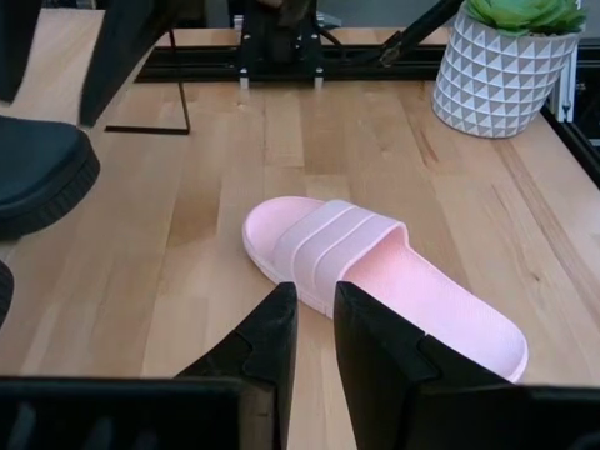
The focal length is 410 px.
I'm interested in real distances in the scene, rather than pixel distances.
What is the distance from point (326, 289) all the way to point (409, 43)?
0.41 m

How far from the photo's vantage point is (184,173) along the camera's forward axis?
45.4 cm

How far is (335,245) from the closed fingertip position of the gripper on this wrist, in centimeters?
20.9

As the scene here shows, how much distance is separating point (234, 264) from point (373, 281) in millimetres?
128

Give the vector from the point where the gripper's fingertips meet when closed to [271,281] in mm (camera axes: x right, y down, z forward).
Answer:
(-30, 31, 254)

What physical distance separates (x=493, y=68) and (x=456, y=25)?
0.07 metres

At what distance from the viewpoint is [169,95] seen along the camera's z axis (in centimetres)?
55.9

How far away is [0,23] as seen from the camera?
6.05 inches

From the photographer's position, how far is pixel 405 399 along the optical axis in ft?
0.20

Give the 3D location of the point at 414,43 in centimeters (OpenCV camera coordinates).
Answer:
(15.4, -24.7, 55.8)

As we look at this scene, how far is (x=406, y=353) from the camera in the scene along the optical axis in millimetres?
68

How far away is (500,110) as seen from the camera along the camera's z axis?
479 millimetres

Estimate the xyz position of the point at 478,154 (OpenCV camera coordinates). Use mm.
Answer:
(212, -84, 495)

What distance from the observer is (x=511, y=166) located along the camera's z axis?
48.3 cm

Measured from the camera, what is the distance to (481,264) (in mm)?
387

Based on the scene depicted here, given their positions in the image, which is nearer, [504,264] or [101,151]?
[504,264]

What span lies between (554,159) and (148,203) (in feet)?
1.55

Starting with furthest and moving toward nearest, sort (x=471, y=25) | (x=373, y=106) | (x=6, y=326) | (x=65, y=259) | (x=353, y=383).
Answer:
(x=373, y=106) > (x=471, y=25) > (x=65, y=259) > (x=6, y=326) > (x=353, y=383)

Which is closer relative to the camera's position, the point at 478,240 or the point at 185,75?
the point at 478,240

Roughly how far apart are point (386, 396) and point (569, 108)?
1.981 feet

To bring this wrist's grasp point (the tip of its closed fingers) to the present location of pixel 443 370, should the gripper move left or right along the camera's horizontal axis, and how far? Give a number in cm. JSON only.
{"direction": "right", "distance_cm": 1.7}

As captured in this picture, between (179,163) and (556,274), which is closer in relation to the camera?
(556,274)

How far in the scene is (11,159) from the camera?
215 millimetres

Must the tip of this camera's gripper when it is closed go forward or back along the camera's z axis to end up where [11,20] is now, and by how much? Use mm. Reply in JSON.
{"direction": "forward", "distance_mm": 47}

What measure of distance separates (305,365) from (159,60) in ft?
1.63

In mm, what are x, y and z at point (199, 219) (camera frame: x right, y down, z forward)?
(-103, -6, 409)

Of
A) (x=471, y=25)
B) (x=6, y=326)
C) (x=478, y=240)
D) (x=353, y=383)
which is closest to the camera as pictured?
(x=353, y=383)
